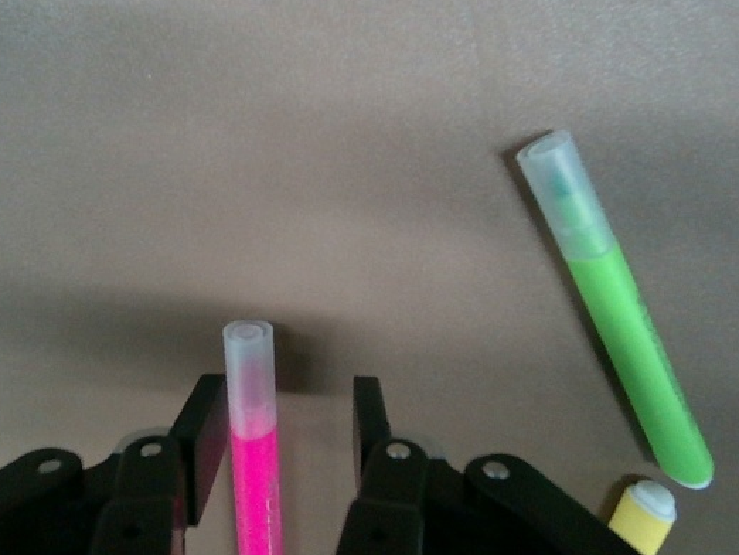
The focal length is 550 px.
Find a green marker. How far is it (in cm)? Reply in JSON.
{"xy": [550, 160], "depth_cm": 14.9}
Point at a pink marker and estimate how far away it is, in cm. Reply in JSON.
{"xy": [248, 340], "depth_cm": 16.7}
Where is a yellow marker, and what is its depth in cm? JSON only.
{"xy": [644, 517], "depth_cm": 18.9}
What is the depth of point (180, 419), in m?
0.134
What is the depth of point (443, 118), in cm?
15.5
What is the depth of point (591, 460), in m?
0.191
